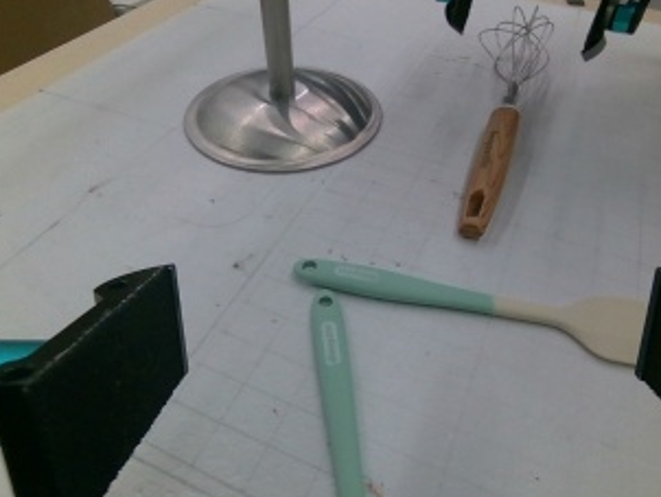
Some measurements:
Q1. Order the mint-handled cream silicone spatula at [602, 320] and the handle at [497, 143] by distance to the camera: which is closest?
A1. Should be the mint-handled cream silicone spatula.

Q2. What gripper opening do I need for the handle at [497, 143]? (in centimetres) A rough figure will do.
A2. The handle at [497, 143]: about 2 cm.

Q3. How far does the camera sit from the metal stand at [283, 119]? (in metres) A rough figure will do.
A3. I'd estimate 0.35 m.

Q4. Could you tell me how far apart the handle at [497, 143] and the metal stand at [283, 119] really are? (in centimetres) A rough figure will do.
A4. roughly 15 cm

